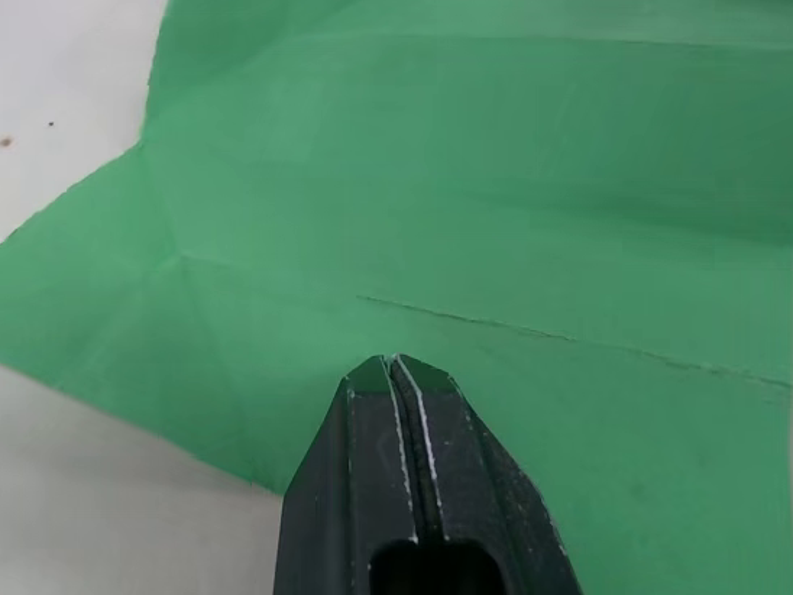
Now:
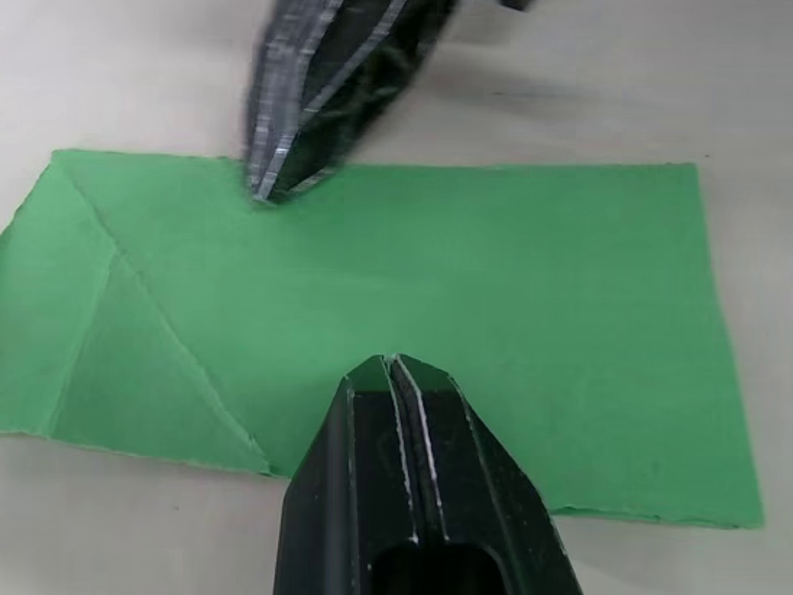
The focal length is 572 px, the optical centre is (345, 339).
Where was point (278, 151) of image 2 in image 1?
moved
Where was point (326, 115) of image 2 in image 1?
moved
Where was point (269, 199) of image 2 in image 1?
moved
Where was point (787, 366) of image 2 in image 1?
out of view
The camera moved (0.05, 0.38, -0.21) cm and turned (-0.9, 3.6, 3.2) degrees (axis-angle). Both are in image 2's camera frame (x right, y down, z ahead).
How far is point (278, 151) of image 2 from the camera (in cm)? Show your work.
Match in image 1: it moved, so can't triangulate
Depth by eye ≈ 11.4 cm
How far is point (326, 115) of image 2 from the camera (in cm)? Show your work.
Match in image 1: it moved, so can't triangulate
Depth by eye ≈ 11.5 cm
